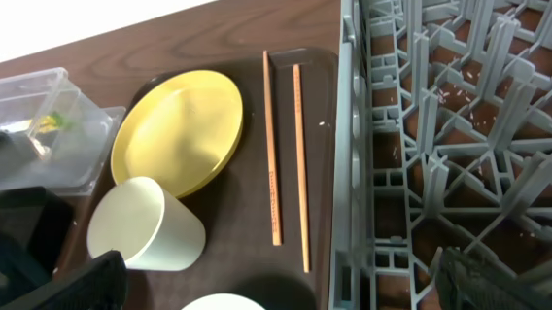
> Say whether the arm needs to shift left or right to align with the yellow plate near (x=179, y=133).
Left
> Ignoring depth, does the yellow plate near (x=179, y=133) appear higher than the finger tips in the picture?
Yes
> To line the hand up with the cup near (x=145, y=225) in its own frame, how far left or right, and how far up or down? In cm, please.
Left 11.8 cm, down 9.8 cm
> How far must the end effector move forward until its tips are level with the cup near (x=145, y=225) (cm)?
16.1 cm
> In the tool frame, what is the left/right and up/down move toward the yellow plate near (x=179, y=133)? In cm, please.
Left 12.4 cm, down 6.2 cm
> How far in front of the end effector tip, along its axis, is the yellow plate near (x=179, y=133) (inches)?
12.1 in
